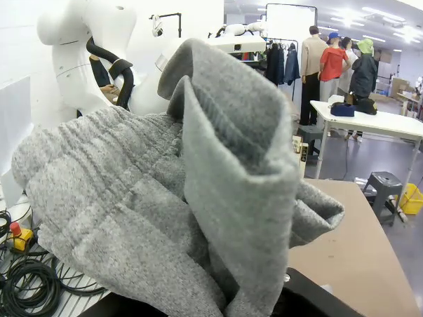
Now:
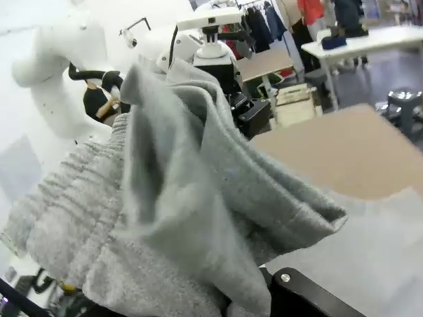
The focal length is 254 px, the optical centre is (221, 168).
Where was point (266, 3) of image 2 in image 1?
[292, 45]
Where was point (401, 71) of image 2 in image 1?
[390, 156]
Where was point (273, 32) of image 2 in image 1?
[287, 75]
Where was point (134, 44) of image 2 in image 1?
[159, 33]
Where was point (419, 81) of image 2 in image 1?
[403, 171]
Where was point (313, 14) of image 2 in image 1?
[330, 73]
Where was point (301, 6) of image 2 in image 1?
[323, 61]
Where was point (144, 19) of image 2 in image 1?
[179, 14]
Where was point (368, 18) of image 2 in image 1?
[377, 93]
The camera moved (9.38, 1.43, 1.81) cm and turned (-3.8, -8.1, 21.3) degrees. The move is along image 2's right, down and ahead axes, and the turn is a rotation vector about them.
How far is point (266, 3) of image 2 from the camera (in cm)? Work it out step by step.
In image 1: (292, 45)
Lens distortion: too large to triangulate
Estimated depth: about 341.5 cm
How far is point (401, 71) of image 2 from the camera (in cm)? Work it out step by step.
In image 1: (390, 156)
Lens distortion: too large to triangulate
Estimated depth: about 280.9 cm
